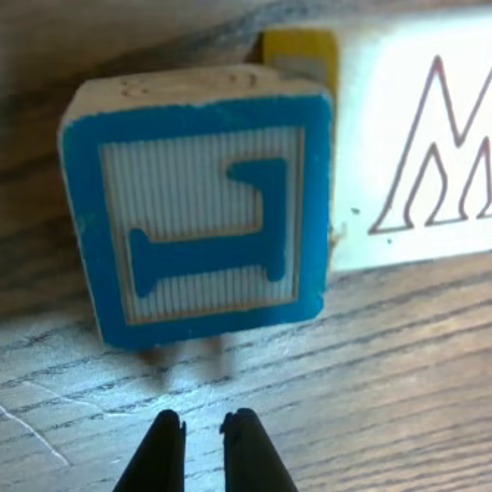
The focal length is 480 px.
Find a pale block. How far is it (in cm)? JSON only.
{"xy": [454, 81], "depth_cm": 5.2}
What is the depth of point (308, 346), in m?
0.106
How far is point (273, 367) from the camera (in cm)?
10.7
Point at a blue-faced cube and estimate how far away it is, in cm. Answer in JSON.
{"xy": [195, 145], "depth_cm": 5.1}
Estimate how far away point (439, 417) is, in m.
0.123
